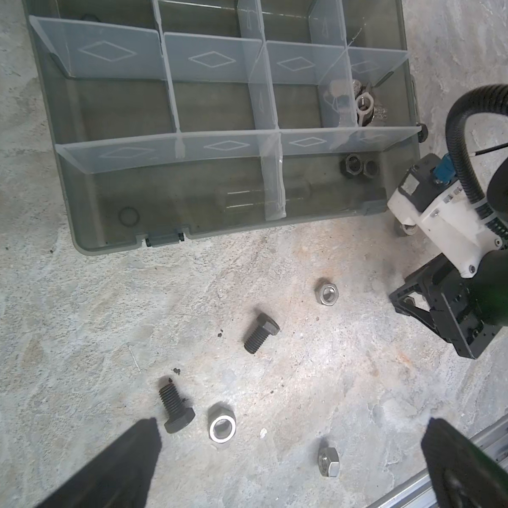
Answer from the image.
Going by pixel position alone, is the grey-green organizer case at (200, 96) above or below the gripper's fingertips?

In the frame, the grey-green organizer case at (200, 96) is above the gripper's fingertips.

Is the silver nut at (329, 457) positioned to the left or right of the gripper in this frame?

Right for the silver nut at (329, 457).

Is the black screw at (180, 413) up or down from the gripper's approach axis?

For pointing at the black screw at (180, 413), the required vertical shift in the tool frame is down.

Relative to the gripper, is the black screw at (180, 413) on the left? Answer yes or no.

Yes.

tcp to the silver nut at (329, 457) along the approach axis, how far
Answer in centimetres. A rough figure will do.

Estimated 11 centimetres.

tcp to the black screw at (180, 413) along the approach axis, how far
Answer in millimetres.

The black screw at (180, 413) is 104 millimetres ahead.

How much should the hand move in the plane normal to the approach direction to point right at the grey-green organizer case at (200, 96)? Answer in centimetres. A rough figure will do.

Move the gripper 8 centimetres left and 10 centimetres up.

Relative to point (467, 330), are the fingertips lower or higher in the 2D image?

The fingertips are lower in the 2D image.

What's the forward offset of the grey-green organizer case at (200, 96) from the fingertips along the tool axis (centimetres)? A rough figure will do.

Close to 23 centimetres.

